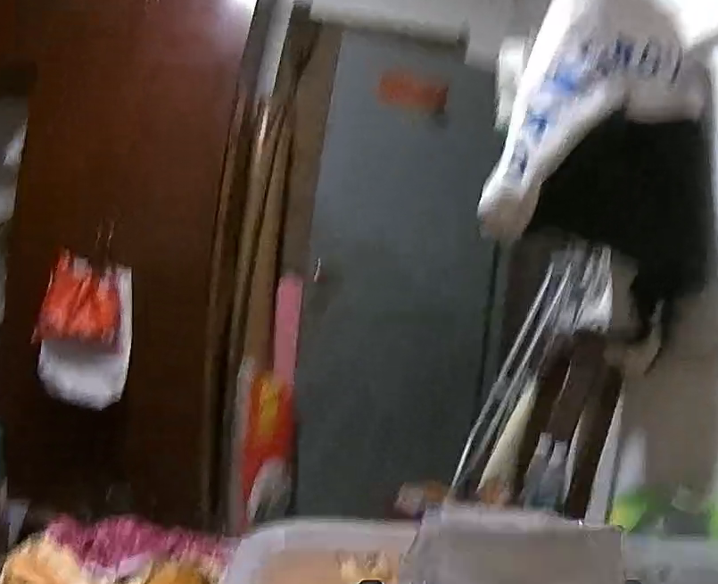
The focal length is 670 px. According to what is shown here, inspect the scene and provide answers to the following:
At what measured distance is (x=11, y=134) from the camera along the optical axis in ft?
8.42

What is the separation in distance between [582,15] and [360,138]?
1.49 m

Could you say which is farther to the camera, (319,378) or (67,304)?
(319,378)

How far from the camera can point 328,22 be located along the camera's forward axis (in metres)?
2.77

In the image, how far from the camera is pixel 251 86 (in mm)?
2471

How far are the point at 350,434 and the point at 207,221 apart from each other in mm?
1002

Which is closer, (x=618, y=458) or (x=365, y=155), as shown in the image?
(x=618, y=458)

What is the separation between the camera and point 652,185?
121.0 cm

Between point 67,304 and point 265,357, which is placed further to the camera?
point 265,357

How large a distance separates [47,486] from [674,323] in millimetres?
2066

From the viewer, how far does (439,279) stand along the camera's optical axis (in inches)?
104.40

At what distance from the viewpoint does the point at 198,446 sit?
87.13 inches

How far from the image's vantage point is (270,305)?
2.60 metres

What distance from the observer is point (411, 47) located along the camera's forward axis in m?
2.62

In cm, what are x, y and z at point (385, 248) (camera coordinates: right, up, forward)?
(10.1, 17.0, 262.2)

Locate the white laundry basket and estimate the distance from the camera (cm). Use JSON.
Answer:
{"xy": [250, 571], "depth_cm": 25.0}

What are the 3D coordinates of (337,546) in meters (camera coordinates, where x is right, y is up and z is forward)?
(-0.013, -0.119, 0.299)

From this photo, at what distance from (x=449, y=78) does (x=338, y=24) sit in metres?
0.55
